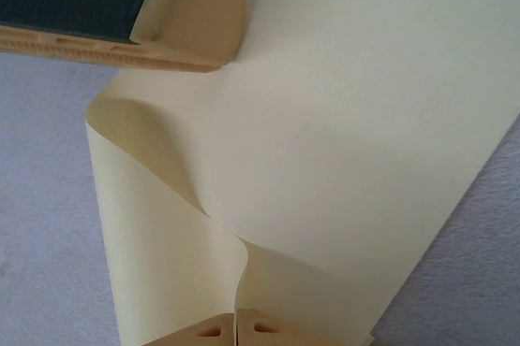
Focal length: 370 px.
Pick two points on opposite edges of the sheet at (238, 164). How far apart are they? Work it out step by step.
Real size ~ 10.6 cm
Endpoints: (92, 164), (484, 164)
Size in pixels = 484 - 92 = 392 px
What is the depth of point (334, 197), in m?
0.09
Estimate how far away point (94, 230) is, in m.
0.12
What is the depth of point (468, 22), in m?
0.08
